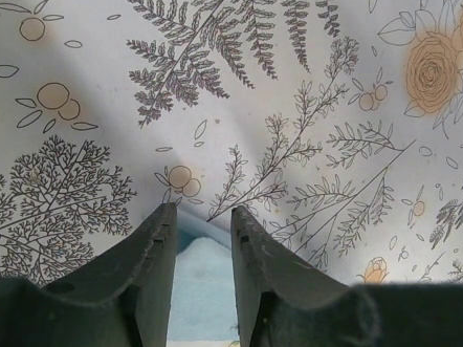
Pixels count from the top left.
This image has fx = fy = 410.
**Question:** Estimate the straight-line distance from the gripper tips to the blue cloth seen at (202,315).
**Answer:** About 6.8 cm

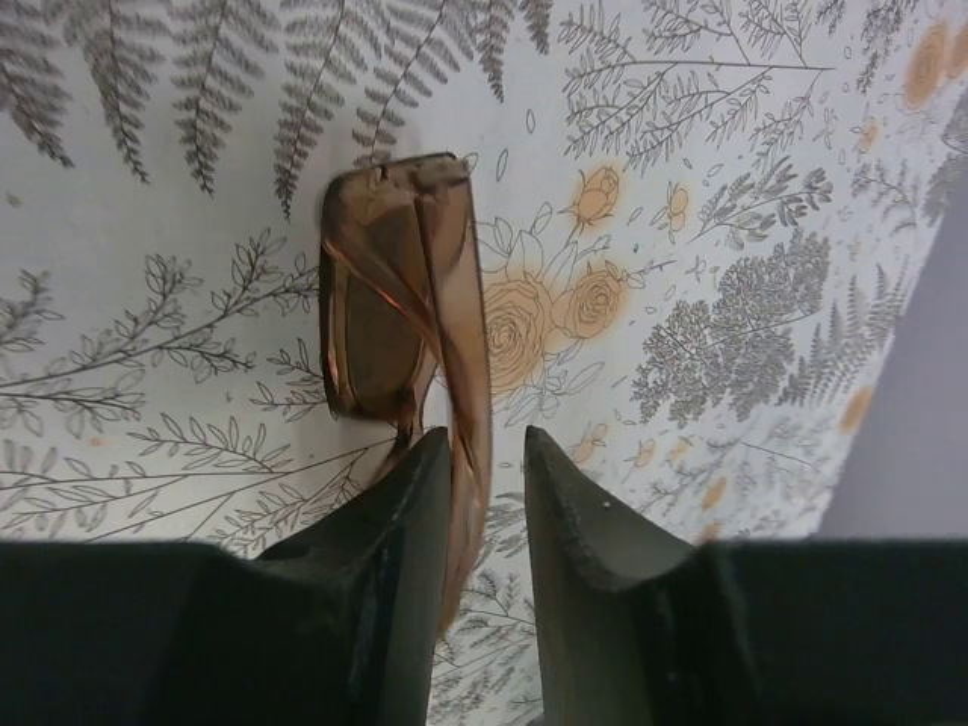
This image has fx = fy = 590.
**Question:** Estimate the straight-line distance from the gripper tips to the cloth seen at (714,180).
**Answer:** About 15.5 cm

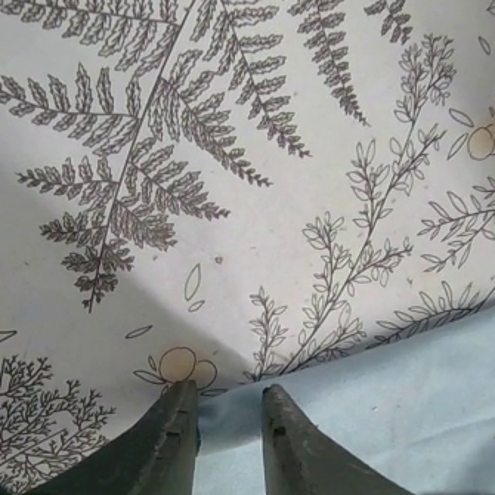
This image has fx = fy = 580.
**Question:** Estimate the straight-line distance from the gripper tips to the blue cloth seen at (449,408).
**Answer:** About 8.2 cm

